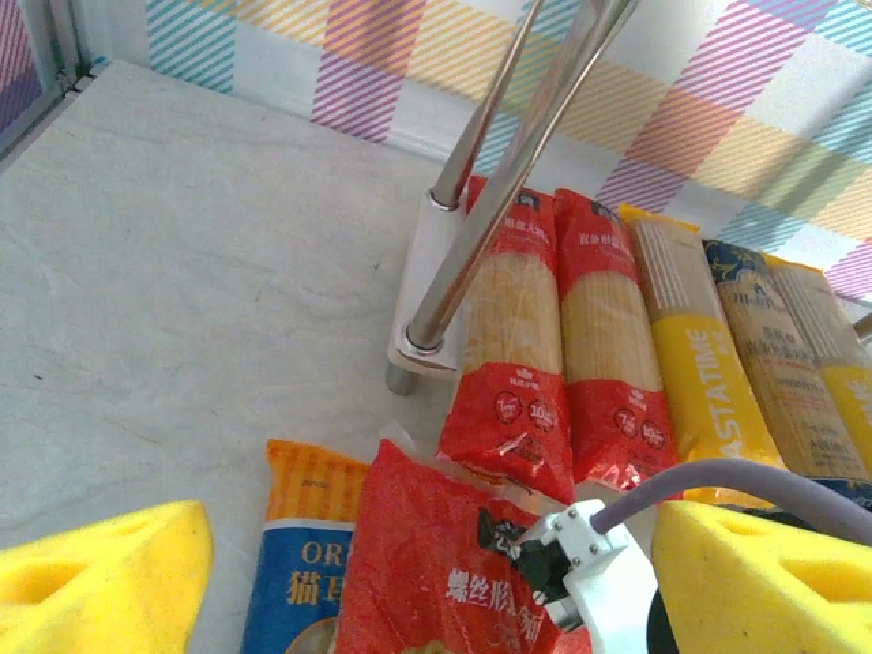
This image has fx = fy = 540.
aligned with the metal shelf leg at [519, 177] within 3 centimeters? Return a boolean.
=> False
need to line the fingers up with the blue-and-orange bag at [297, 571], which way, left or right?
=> Left, as far as I can tell.
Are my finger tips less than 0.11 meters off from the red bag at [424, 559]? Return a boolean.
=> False
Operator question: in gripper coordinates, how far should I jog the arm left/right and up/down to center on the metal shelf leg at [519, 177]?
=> Go 43 millimeters to the right and 26 millimeters up.
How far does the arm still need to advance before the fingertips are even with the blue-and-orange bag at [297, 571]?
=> 134 millimeters from the fingertips.
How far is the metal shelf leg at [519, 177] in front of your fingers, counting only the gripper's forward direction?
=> 188 millimeters ahead.
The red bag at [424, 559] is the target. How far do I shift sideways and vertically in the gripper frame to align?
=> To center the red bag at [424, 559] on the tool axis, the gripper moves 2 millimeters to the left and 151 millimeters down.
